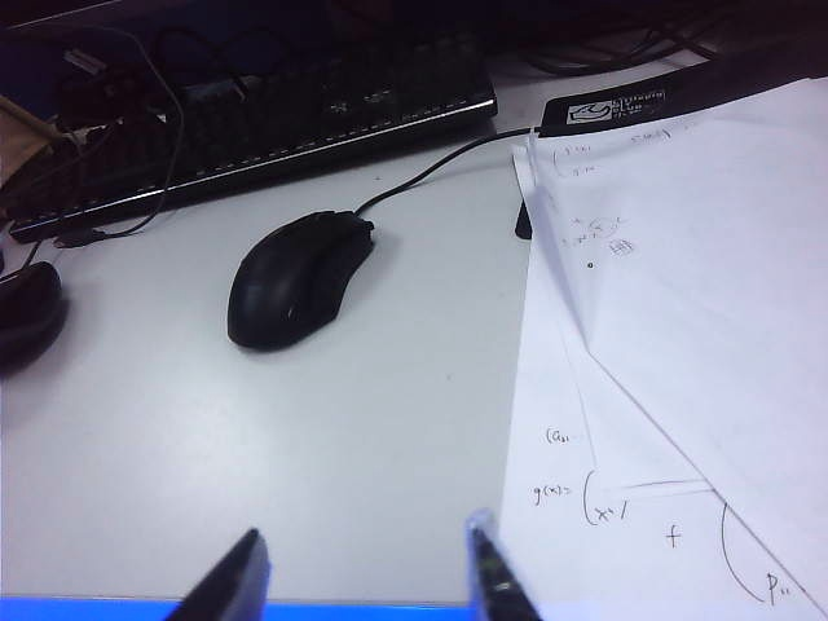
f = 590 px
Q: What lateral offset do the fingertips have to make up to be aligned with the mouse at (x=291, y=278)? Answer in a sentence.
A: Lining my fingers up with the mouse at (x=291, y=278) takes a sideways move of 69 millimeters left.
Q: What's the along-axis gap between the gripper tips and the mouse at (x=291, y=278)? Answer in a sentence.
A: Projected onto the approach axis, the distance from the fingertips to the mouse at (x=291, y=278) comes to 228 millimeters.
